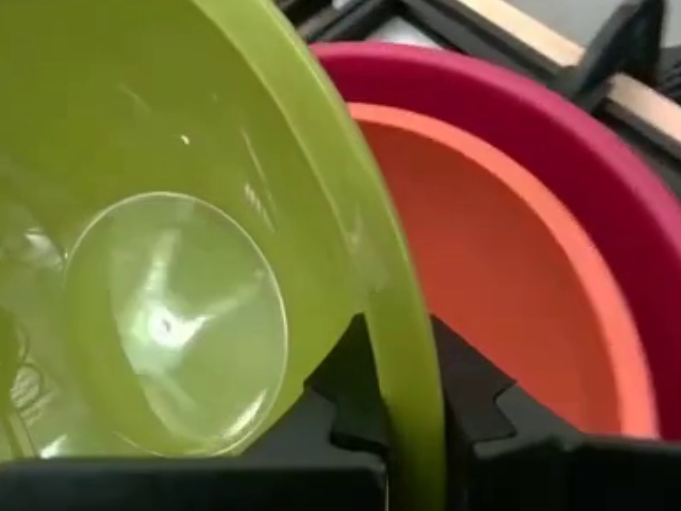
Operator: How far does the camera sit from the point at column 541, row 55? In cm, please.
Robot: That's 28.8 centimetres.
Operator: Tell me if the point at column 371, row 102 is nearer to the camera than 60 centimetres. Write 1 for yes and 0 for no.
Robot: 1
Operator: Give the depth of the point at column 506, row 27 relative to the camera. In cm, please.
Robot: Maybe 30.9 centimetres.
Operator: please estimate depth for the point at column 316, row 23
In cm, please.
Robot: That's 36.1 centimetres.
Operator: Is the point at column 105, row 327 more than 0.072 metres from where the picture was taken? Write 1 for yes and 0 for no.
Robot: 1
